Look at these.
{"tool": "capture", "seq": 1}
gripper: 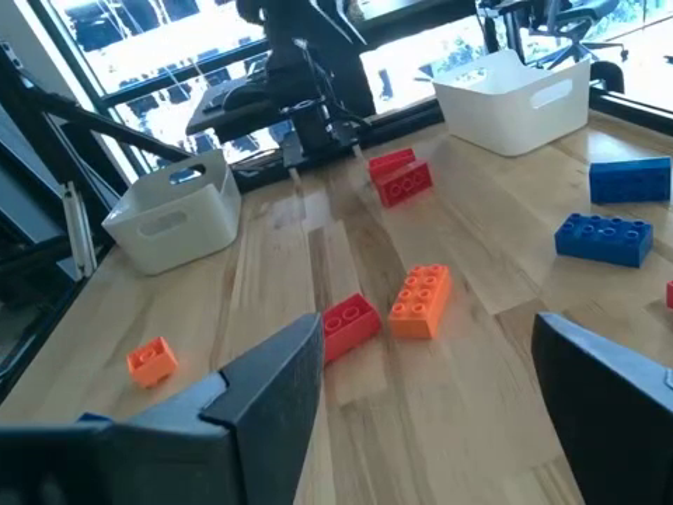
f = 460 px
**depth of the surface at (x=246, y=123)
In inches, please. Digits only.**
41.0

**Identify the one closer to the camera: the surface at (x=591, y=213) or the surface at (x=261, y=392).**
surface at (x=261, y=392)

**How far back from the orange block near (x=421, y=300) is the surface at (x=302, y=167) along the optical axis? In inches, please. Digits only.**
15.3

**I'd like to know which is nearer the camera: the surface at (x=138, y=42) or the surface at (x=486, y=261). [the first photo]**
surface at (x=486, y=261)

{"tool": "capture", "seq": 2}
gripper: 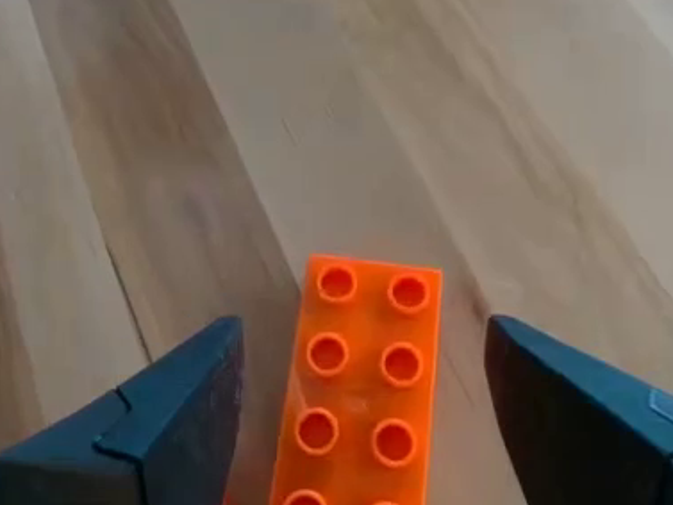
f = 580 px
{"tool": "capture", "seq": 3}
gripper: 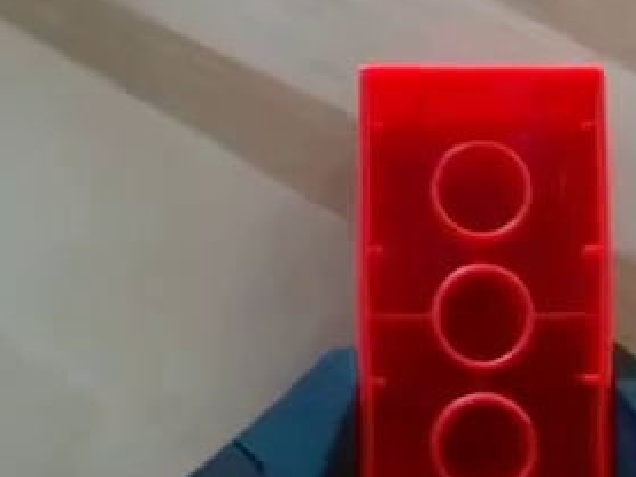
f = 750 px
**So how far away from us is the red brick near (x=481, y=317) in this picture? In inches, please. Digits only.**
3.4

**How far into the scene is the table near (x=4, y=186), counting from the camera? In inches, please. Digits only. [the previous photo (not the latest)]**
6.4

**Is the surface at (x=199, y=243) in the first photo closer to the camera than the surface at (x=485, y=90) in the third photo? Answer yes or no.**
No

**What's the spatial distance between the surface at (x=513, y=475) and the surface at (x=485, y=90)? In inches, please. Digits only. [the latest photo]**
1.8

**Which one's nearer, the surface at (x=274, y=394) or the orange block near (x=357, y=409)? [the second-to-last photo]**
orange block near (x=357, y=409)

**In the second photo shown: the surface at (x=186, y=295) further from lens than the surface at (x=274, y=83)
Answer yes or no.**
No

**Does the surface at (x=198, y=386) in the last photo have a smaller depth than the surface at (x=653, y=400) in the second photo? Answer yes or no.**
No

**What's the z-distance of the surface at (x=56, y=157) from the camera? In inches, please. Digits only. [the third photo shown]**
4.7

